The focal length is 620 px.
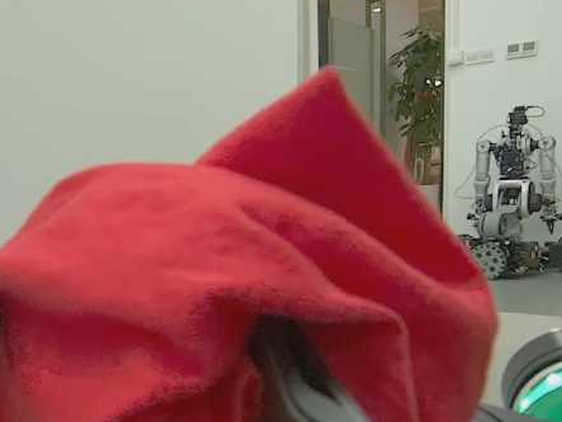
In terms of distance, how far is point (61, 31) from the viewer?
0.969 metres

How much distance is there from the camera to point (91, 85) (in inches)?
40.31

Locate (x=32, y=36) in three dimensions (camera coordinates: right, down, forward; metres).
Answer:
(-0.373, -0.274, 0.921)

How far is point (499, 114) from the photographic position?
4.238 m

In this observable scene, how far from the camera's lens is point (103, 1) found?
1047 millimetres

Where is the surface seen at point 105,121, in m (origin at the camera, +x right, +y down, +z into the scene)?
(-0.294, -0.158, 1.048)

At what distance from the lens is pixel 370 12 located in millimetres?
5261

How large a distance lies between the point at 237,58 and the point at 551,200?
10.107 ft

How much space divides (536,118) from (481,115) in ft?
1.020

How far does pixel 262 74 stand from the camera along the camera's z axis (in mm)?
1447

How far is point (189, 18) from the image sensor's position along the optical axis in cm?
123.6

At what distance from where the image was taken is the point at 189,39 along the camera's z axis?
123.6 centimetres

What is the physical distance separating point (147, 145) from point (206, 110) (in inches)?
7.36

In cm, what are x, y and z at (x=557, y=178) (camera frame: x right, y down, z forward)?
(150.3, -16.4, 404.0)

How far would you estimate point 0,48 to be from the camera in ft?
2.860
